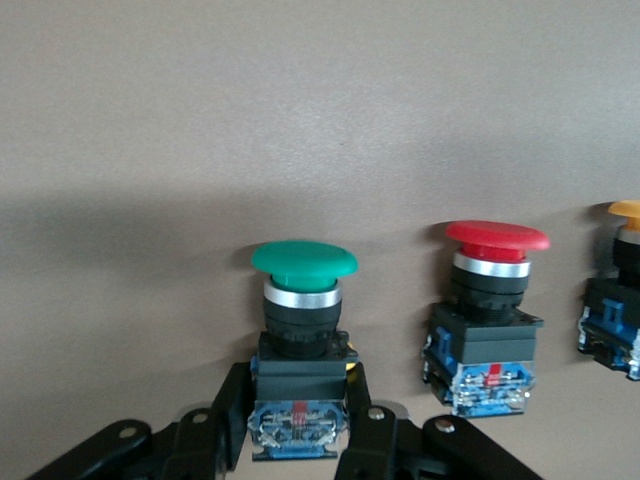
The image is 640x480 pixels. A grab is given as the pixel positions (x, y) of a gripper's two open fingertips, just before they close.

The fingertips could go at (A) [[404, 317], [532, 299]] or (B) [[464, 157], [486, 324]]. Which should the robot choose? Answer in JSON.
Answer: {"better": "A", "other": "finger_hits_object"}

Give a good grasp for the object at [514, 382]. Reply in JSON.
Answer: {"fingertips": [[409, 310], [529, 311]]}

